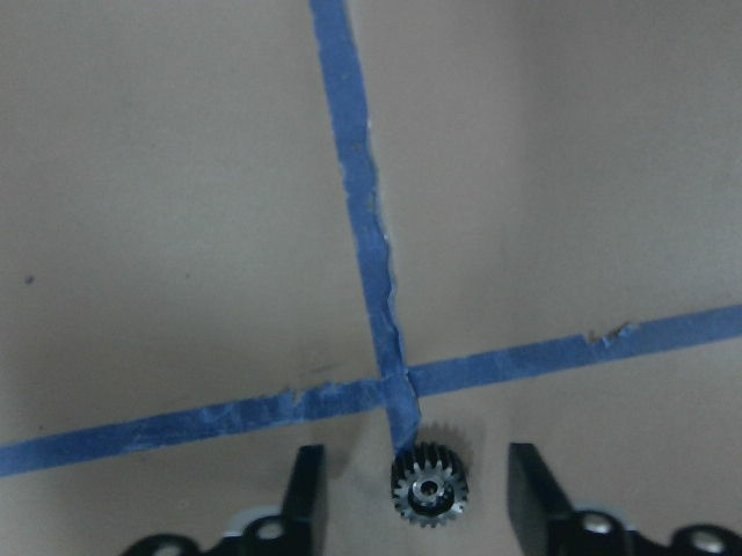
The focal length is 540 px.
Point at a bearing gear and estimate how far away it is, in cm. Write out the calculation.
Pixel: (429, 480)
Edge pixels: (418, 445), (437, 523)
Span in the image = sqrt((437 - 418)^2 + (523 - 445)^2) = 80 px
True span ≈ 2.2 cm
Depth = focal length * true span / span in the image = 540 * 2.2 / 80 = 14.8 cm
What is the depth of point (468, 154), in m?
0.143
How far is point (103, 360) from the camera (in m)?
0.152
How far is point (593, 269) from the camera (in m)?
0.151
